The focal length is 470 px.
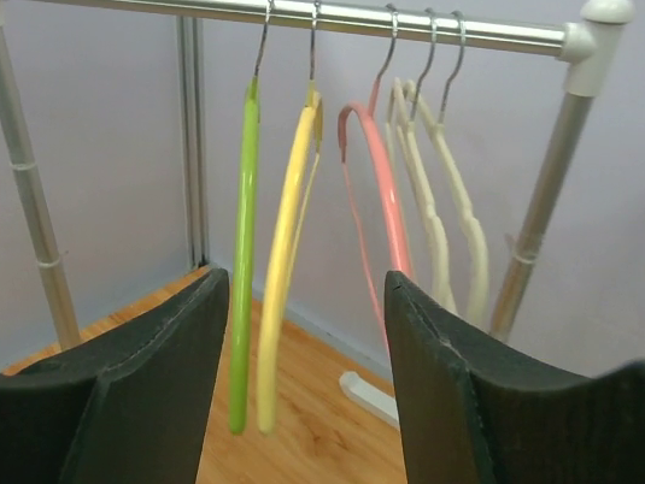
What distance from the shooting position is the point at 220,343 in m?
0.138

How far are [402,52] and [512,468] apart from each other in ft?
1.917

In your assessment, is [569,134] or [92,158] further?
[92,158]

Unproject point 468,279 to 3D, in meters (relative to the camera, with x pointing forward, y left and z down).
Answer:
(0.636, -0.197, 0.051)

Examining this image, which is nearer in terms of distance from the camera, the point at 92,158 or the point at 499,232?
the point at 499,232

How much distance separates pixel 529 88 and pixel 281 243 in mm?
375

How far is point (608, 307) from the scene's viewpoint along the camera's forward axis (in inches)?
21.00

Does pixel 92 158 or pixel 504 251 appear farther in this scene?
pixel 92 158

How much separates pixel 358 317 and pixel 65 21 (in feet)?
2.025

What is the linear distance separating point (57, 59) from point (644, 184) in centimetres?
74.4

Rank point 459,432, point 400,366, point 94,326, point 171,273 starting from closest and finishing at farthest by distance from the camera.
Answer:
point 459,432, point 400,366, point 94,326, point 171,273

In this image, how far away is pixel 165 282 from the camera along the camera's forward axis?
0.969 m

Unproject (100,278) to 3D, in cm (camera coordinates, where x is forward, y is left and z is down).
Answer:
(84.4, 39.8, 6.6)

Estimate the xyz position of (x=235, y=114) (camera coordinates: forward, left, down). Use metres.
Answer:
(0.792, 0.148, -0.217)

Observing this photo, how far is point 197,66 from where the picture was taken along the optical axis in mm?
795

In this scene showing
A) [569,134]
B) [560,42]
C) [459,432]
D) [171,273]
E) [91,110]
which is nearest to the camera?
[459,432]

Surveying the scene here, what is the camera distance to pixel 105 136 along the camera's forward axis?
0.744 metres

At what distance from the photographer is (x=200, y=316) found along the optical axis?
11.6cm

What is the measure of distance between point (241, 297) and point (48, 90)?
1.942 ft

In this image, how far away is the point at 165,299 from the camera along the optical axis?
88.7 centimetres

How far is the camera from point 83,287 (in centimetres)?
82.3

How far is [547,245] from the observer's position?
551 millimetres

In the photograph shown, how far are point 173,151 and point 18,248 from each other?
0.299 m
